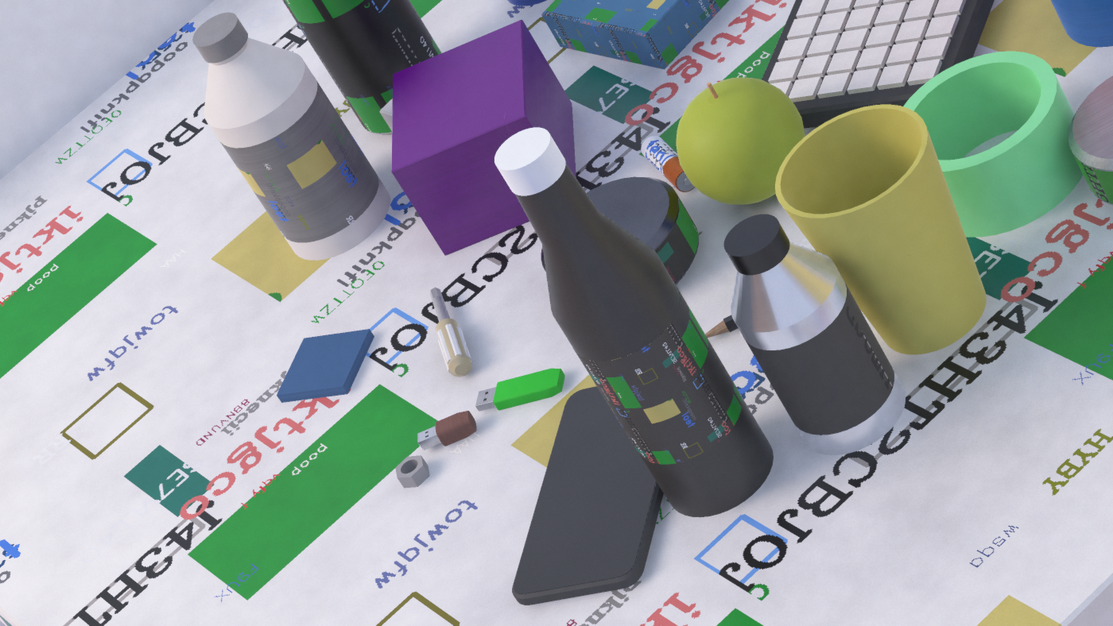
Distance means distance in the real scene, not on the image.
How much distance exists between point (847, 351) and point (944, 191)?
98 millimetres

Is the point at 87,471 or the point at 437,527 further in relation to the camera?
the point at 87,471

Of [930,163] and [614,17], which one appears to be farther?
[614,17]

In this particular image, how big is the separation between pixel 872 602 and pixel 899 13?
17.78 inches

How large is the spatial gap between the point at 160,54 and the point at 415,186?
42.6 centimetres

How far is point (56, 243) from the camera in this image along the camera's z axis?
2372 millimetres

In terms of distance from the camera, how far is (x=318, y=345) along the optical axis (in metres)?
2.137

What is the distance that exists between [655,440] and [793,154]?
6.48 inches

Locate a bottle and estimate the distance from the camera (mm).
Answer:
(288, 142), 2161 mm

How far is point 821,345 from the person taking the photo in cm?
181.9

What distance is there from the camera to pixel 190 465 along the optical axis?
2.119 meters

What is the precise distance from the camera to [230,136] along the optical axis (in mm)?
2161

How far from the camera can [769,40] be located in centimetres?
216.8

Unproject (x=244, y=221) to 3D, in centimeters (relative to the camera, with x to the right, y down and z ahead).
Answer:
(-19.4, -5.7, 228.7)

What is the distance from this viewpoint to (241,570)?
2023 mm

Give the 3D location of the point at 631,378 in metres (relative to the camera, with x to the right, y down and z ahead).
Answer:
(0.037, 0.032, 1.817)

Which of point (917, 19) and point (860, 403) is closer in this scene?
point (860, 403)

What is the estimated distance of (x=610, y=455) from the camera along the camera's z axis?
1.935 m
